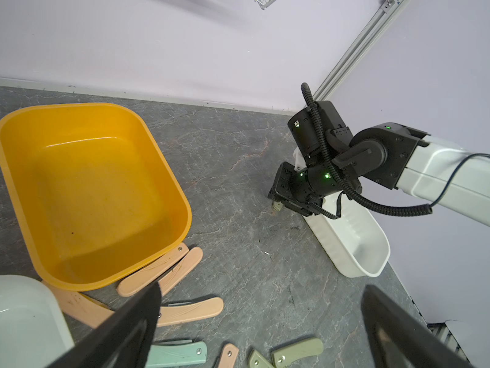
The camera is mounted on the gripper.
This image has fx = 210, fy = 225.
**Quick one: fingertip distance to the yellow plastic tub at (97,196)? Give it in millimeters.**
About 324 millimeters

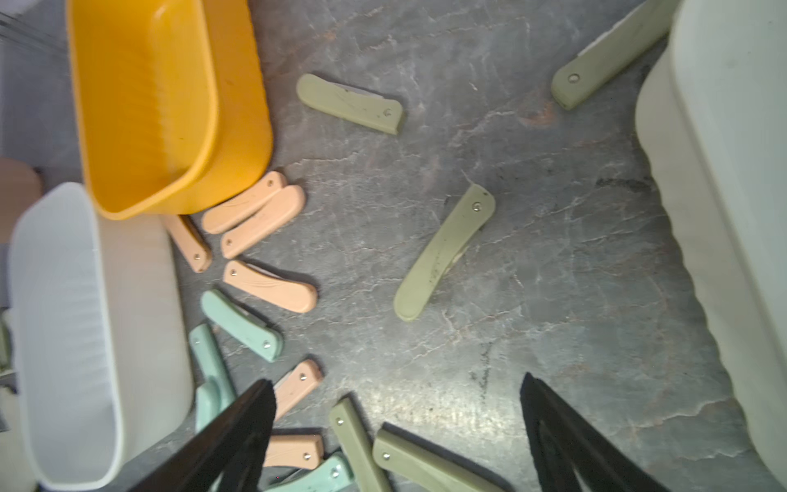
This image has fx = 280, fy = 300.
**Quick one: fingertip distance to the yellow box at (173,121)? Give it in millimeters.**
About 340 millimeters

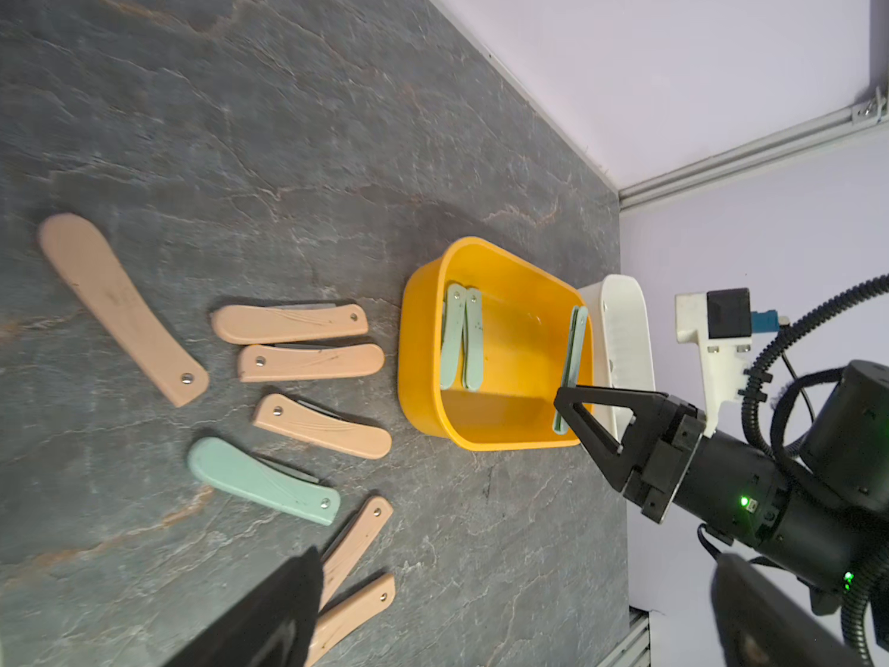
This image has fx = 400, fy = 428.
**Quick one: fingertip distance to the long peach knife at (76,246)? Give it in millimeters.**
About 249 millimeters

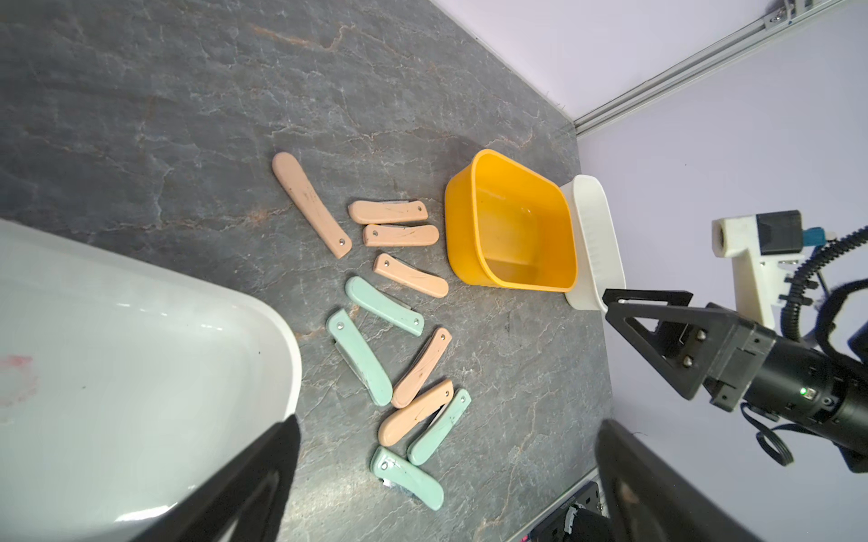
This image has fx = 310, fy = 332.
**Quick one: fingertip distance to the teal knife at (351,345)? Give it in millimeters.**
About 203 millimeters

